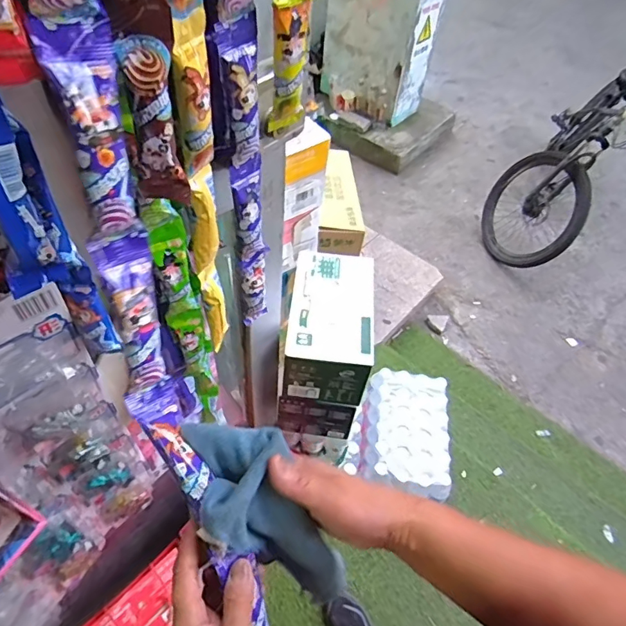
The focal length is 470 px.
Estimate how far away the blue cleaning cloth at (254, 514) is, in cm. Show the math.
Endpoints: (236, 427), (320, 604)
Physical size ≈ 16.0 cm
Apparent size = √((320 - 236)² + (604 - 427)²) = 196 px
Depth = focal length × physical size / apparent size = 470 × 16.0 / 196 = 38.4 cm
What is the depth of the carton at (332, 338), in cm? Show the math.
Endpoints: (343, 254), (322, 403)
Physical size ≈ 30.6 cm
Apparent size = √((343 - 322)² + (403 - 254)²) = 150 px
Depth = focal length × physical size / apparent size = 470 × 30.6 / 150 = 95.9 cm
